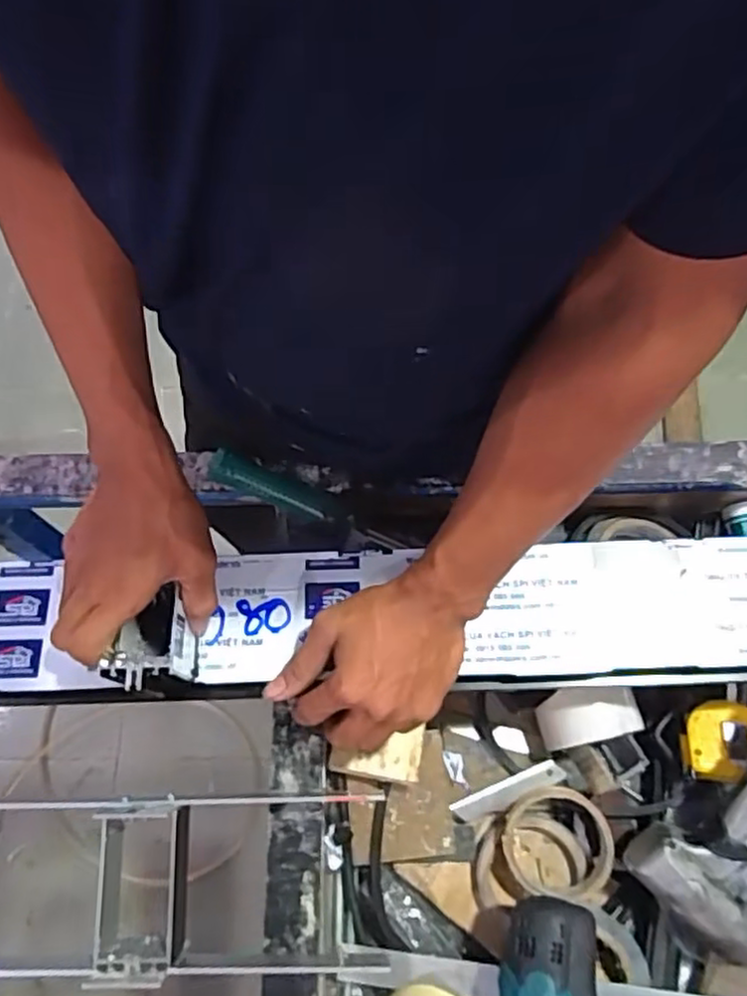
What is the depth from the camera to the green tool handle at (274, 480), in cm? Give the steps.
Edge pixels: (208, 462), (341, 512)
True size across the line of sight ≈ 12.3 cm
Size in the image = √((341 − 208)² + (512 − 462)²) = 142 px
Focal length ≈ 700 px
Depth = focal length × true size ÷ size in the image = 700 × 12.3 ÷ 142 = 60.6 cm
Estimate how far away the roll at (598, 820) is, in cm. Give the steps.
Edge pixels: (557, 786), (557, 897)
True size across the line of sight ≈ 9.5 cm
Size in the image = 897 − 786 = 111 px
Depth = focal length × true size ÷ size in the image = 700 × 9.5 ÷ 111 = 59.9 cm
